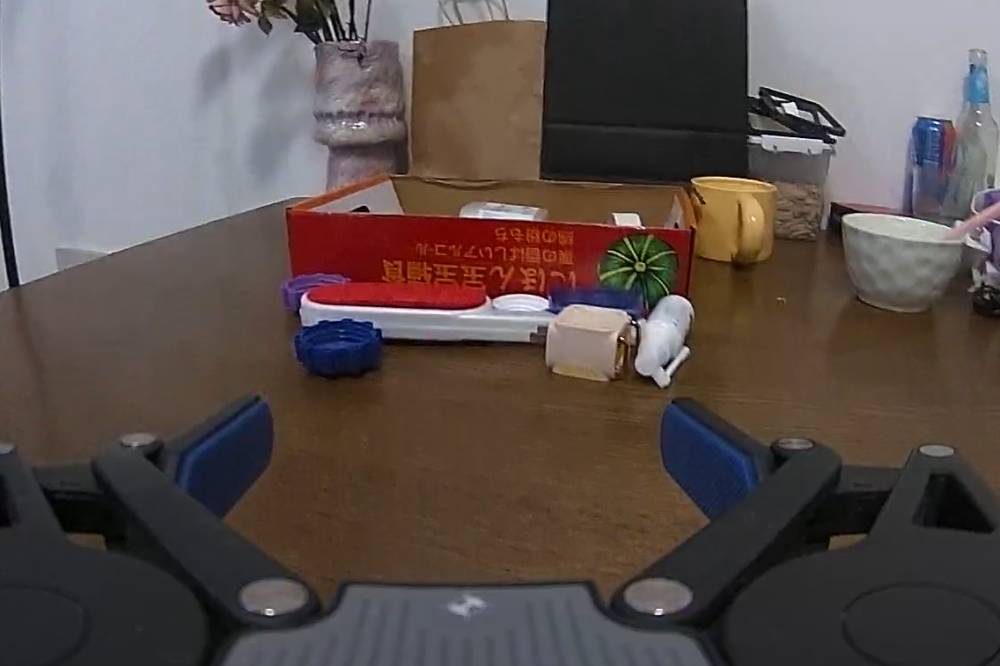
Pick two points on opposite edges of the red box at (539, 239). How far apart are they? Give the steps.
Real size ≈ 32.3 cm
Endpoints: (287, 228), (691, 246)
Size in pixels = sqrt((691 - 287)^2 + (246 - 228)^2) = 404 px
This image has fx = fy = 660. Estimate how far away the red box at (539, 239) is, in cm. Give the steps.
Distance = focal length * real size / size in pixels = 660 * 32.3 / 404 = 52.8 cm
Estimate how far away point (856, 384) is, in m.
0.351
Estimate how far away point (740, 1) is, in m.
0.691
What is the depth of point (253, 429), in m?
0.117
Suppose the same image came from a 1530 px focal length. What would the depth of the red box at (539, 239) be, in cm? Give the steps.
Distance = focal length * real size / size in pixels = 1530 * 32.3 / 404 = 122.3 cm
